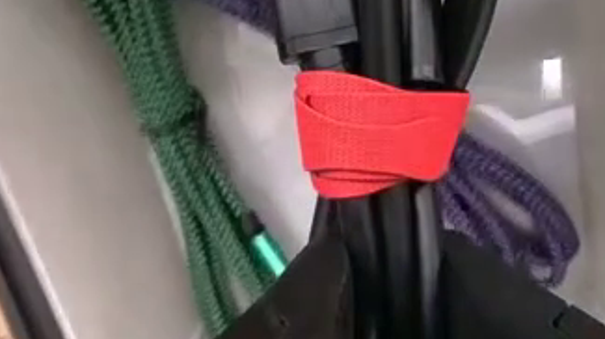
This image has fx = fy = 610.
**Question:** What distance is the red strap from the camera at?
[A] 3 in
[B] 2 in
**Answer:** A

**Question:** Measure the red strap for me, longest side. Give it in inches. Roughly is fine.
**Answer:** 1 in

